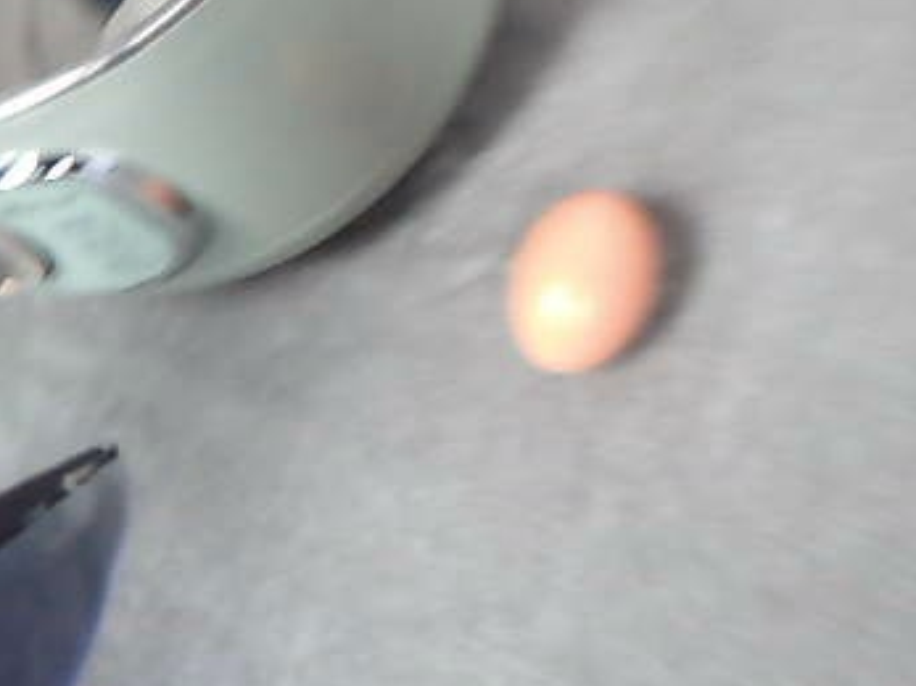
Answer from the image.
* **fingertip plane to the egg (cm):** 20.8
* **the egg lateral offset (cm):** right by 0.7
